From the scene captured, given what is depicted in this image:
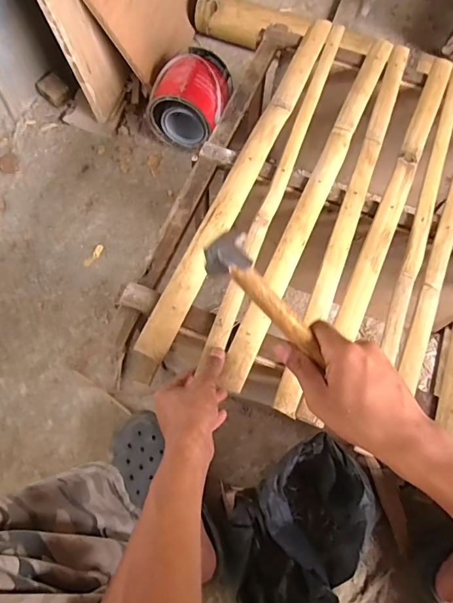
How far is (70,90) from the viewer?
39.91 inches

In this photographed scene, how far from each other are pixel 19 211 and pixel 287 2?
36.83 inches

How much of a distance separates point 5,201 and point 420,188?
82.8cm

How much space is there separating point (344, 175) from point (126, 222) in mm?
491

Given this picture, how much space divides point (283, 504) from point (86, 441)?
0.349 meters

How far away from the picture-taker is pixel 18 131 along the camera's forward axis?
3.225 ft

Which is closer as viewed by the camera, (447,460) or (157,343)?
(447,460)

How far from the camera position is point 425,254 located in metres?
0.575

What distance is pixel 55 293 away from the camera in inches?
32.82

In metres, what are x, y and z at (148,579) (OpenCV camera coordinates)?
(-0.053, 0.189, 0.281)

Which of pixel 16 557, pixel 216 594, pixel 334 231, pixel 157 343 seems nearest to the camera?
pixel 16 557

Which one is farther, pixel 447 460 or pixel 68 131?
pixel 68 131

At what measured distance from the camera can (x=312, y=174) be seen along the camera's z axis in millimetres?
617

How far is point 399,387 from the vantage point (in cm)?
32.7

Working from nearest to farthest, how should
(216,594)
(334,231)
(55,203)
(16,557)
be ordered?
1. (16,557)
2. (334,231)
3. (216,594)
4. (55,203)

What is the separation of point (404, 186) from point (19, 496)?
62.4 centimetres

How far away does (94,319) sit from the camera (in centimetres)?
81.2

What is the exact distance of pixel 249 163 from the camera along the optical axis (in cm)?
61.6

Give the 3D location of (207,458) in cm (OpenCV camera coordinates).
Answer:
(-1.9, 15.3, 40.5)

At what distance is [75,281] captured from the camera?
33.33 inches

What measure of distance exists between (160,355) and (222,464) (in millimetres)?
323

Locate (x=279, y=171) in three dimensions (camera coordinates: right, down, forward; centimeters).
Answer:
(7.9, -19.3, 61.4)

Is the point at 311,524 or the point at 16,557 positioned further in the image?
the point at 311,524
